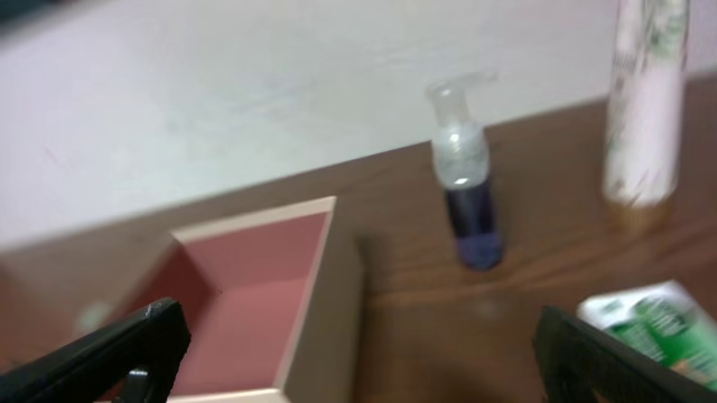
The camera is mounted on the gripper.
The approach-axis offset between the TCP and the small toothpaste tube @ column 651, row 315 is 10.0 cm.
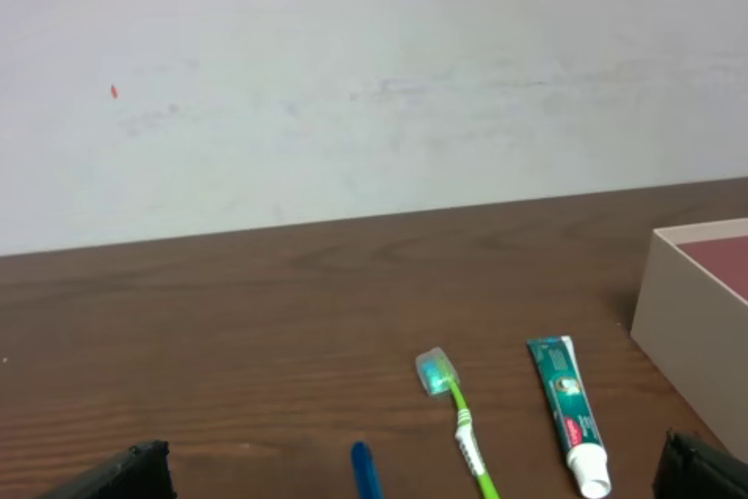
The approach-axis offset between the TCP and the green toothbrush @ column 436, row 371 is 22.8 cm.
